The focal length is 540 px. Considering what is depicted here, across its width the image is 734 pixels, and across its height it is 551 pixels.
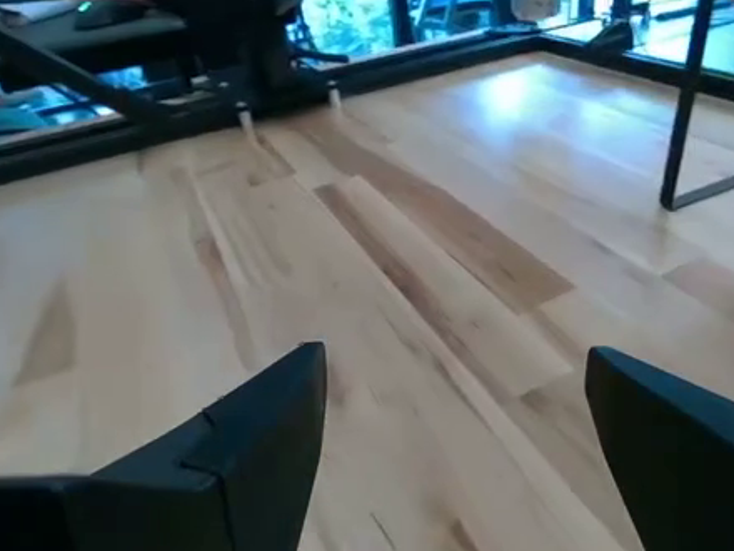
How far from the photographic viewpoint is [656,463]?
79 mm

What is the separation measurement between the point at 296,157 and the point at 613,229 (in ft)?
1.015

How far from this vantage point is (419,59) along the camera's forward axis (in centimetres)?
71.0

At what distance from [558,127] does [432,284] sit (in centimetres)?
26.8

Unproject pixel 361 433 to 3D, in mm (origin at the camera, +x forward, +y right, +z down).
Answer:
(246, -2, 71)

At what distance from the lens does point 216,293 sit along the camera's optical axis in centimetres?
35.9

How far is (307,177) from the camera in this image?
48.9 centimetres

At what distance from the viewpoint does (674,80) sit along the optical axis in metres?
0.554

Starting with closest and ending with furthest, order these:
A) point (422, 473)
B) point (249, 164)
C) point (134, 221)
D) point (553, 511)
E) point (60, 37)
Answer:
point (553, 511)
point (422, 473)
point (134, 221)
point (249, 164)
point (60, 37)

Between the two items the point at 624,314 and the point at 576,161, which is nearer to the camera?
the point at 624,314

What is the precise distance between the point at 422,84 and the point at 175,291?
446 millimetres

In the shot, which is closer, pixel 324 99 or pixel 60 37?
pixel 324 99

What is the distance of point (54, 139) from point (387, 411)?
53.3 cm

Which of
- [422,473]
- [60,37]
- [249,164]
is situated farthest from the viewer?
[60,37]

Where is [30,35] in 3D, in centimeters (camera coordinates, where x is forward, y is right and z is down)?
(94.0, -55.1, -39.5)

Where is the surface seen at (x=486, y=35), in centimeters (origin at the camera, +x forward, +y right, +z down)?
(75.6, 17.1, -34.3)

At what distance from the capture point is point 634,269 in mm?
309

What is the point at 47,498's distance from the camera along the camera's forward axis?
37 mm

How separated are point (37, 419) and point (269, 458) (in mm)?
266

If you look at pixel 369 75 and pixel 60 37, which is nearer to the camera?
pixel 369 75

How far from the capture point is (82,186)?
0.548 metres

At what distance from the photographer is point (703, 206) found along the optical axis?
1.159 feet

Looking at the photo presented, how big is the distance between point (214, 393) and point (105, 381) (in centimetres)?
6.6
